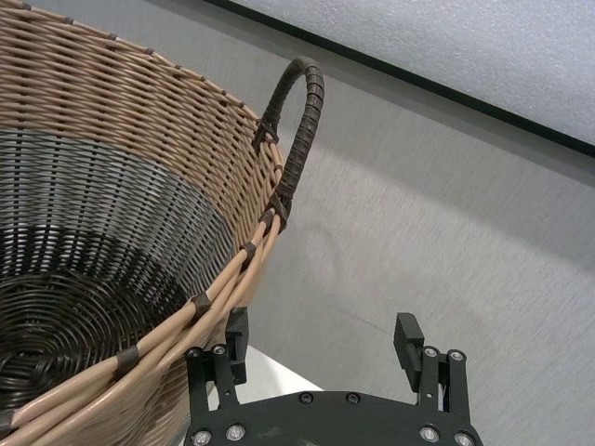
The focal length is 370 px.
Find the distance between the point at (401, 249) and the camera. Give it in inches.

20.9 inches

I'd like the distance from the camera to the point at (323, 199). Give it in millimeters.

543 millimeters

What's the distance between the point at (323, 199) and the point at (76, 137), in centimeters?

32.4 centimeters

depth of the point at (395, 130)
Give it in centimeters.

47.8 centimeters

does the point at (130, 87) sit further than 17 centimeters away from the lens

yes

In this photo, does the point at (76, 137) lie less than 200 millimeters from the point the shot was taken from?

no

